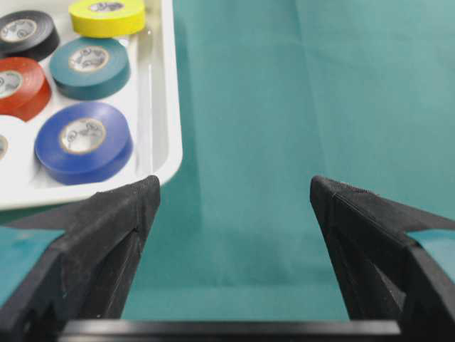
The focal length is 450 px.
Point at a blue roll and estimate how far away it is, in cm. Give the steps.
Position in the image: (84, 142)
Opposite edges: (37, 156), (130, 131)
Apparent span = √((130 - 37)² + (156 - 131)²) = 96 px
Actual span ≈ 7.5 cm
Depth = focal length × actual span / apparent span = 450 × 7.5 / 96 = 35.2 cm
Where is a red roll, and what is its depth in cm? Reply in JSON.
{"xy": [24, 85], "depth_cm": 40.7}
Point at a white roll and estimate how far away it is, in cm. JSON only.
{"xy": [19, 165], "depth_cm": 35.1}
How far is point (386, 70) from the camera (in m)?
0.431
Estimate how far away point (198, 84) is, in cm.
42.8
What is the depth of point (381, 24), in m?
0.474
